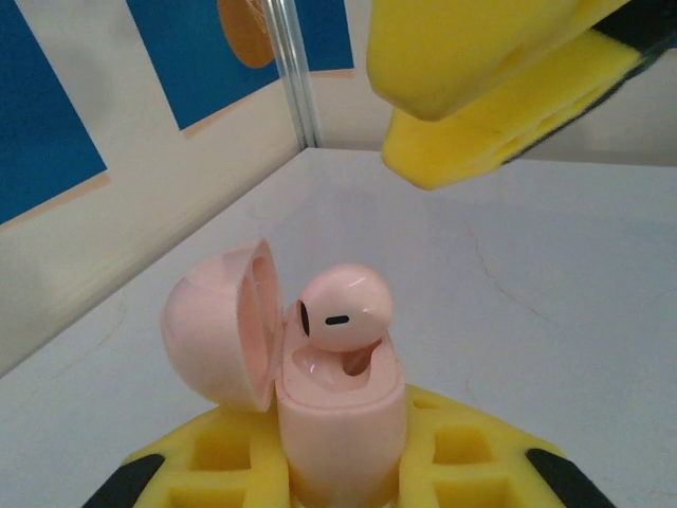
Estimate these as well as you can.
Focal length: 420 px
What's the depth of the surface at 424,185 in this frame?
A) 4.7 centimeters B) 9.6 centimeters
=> B
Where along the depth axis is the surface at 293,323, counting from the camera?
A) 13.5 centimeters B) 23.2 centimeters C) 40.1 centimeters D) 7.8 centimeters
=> D
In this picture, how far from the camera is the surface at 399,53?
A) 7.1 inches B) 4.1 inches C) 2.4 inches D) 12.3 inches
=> C
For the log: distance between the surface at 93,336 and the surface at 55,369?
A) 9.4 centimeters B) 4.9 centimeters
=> B
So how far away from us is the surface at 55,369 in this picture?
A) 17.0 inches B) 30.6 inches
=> A
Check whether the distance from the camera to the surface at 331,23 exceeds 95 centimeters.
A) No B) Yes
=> A
